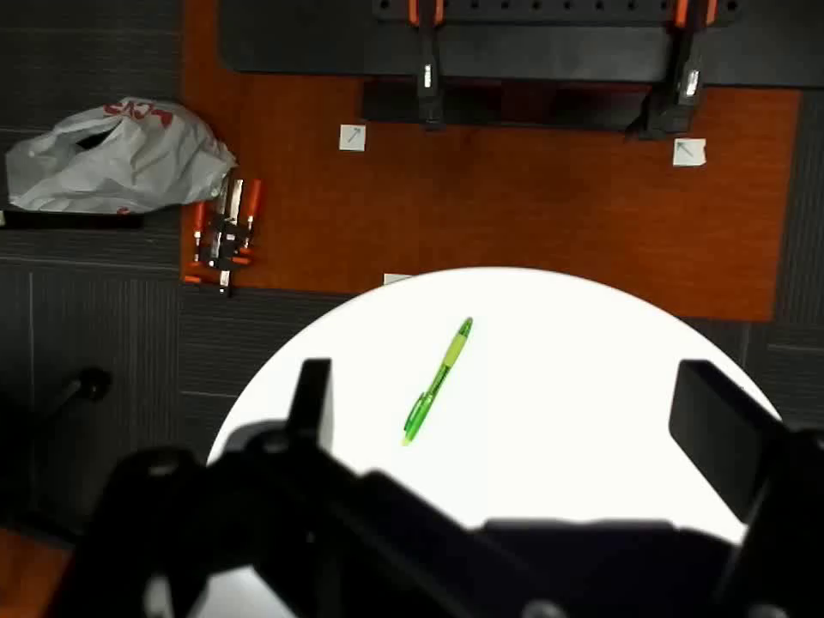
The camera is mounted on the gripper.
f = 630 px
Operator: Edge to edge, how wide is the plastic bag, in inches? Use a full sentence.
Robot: The plastic bag measures 9 inches across.
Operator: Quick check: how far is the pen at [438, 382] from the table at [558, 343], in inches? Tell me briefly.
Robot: Straight-line distance, the pen to the table: 5 inches.
